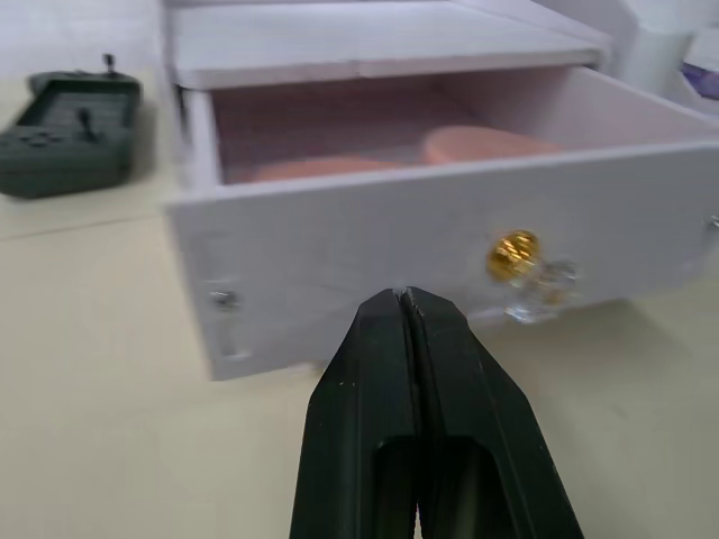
<question>how far between the point at (455, 353) and the point at (321, 234)
Give it in cm. Round it. Number only.</question>
<answer>4</answer>
<question>Along the viewing direction, how far away is the point at (492, 235)? Give it in cm. Round it. Number only.</question>
<answer>10</answer>
<question>How far does the camera sit from the point at (455, 353)? Give it in cm. Round it. Number only.</question>
<answer>7</answer>
<question>Which is closer to where the photo was taken from, the point at (527, 284) or the point at (321, 234)?</question>
<answer>point at (321, 234)</answer>
<question>How far is the point at (635, 54) from where the picture was taken? Give it in cm. Round it. Number only.</question>
<answer>20</answer>
<question>How far is the point at (324, 398) from where the picture was taken? Give it in cm. Round it. Number only.</question>
<answer>7</answer>
<question>How far away from the viewer does the point at (417, 247) sit? Give it in cm. Round it. Number only.</question>
<answer>10</answer>
<question>How much distance lies between the point at (635, 54) and the point at (417, 247), point to point? Give it in cm. Round it. Number only.</question>
<answer>18</answer>
